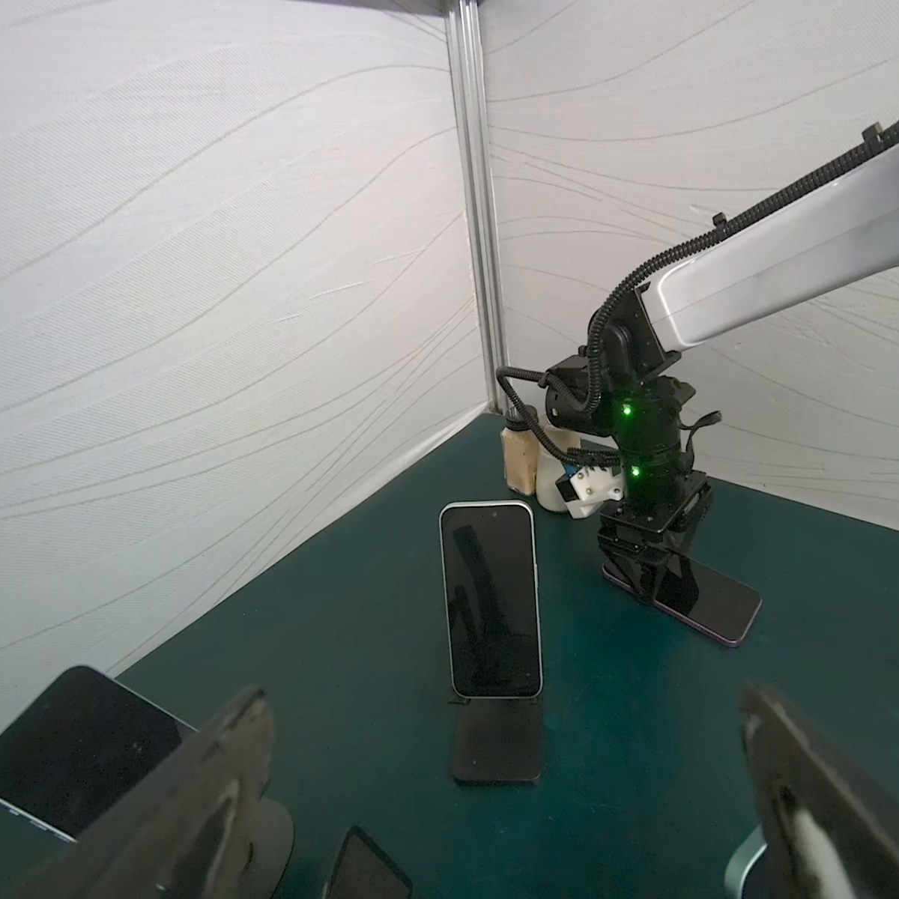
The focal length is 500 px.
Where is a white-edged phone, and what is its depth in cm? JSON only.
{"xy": [488, 604], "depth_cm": 38.6}
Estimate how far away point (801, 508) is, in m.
0.600
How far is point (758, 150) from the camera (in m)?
0.537
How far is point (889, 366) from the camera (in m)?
0.545
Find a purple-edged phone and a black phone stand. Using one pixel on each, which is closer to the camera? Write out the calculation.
Purple-edged phone: pixel (706, 604), depth ≈ 49.0 cm
Black phone stand: pixel (496, 747), depth ≈ 40.1 cm
Depths: 40.1 < 49.0
Closer to the camera: black phone stand
